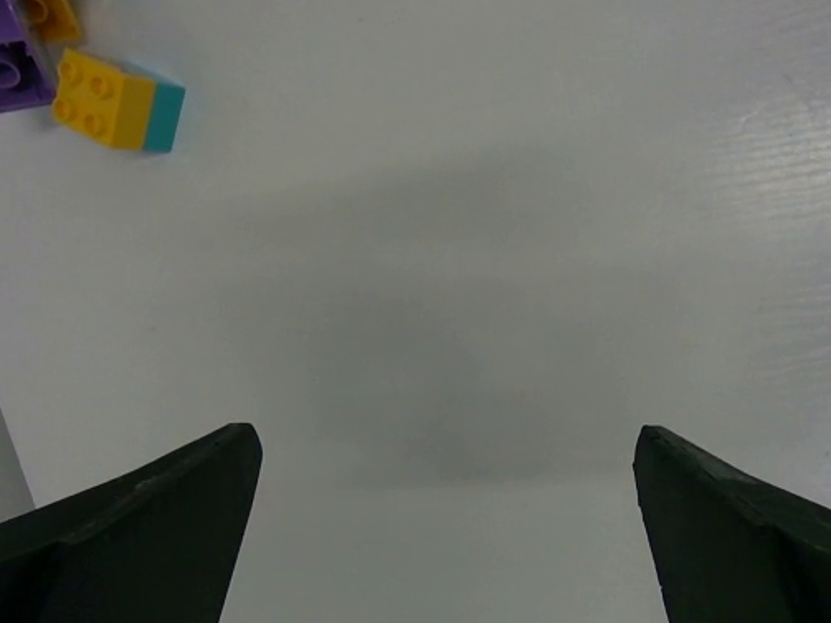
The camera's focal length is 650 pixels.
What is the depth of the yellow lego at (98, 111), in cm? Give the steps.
Real span ~ 3.0 cm
Edges: (89, 135), (115, 68)
Span in the image = sqrt((115 - 89)**2 + (135 - 68)**2) = 72 px
Depth = focal length * real span / span in the image = 650 * 3.0 / 72 = 27.1 cm
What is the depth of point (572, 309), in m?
0.275
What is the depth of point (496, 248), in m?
0.278
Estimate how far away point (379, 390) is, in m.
0.311
